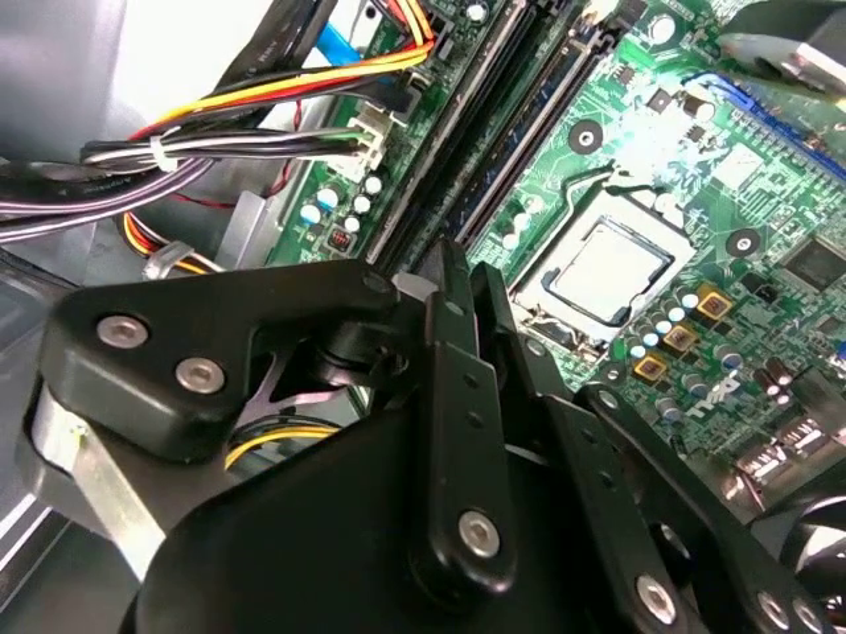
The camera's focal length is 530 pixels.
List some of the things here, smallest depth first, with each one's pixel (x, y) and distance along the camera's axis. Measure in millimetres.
black cable: [288, 31], 127 mm
black cable: [45, 190], 138 mm
blue connector: [715, 83], 159 mm
white plastic connector: [376, 124], 172 mm
green motherboard: [333, 214], 207 mm
green motherboard: [756, 301], 211 mm

